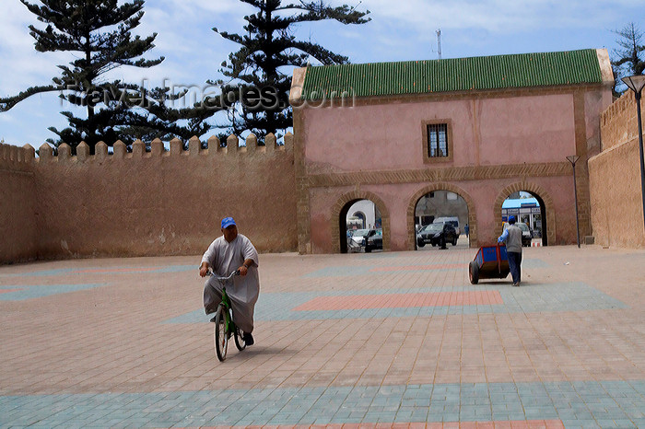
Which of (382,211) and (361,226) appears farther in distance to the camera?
(361,226)

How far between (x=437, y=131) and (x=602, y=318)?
20.9m

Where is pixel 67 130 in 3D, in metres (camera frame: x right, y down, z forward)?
(-13.54, -4.48, 39.66)

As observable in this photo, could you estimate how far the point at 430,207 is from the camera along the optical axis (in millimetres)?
66250

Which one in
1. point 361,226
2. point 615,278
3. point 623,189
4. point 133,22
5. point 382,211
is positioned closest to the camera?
point 615,278

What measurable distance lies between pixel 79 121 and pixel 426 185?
20.7m

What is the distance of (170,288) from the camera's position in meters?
15.8

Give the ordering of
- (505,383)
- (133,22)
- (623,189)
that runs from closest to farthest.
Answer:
(505,383), (623,189), (133,22)

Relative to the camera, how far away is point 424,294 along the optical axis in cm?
1228

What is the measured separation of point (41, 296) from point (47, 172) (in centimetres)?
1826

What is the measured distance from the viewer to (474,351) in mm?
6891

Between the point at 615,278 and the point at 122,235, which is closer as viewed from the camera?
the point at 615,278

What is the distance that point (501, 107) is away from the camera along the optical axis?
2839 centimetres

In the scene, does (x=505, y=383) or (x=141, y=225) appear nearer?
(x=505, y=383)

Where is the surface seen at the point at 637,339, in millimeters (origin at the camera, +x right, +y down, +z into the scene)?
(2978, 1182, 7062)

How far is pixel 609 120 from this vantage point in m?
25.9

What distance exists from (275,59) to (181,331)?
1279 inches

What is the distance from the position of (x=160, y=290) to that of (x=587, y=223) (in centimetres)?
1781

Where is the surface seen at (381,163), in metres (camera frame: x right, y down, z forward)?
(2.30, -1.98, 28.91)

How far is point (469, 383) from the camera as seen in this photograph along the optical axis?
559 cm

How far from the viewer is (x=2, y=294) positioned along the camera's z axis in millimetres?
15938

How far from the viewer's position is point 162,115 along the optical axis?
132ft

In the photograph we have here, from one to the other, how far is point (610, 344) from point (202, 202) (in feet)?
81.8
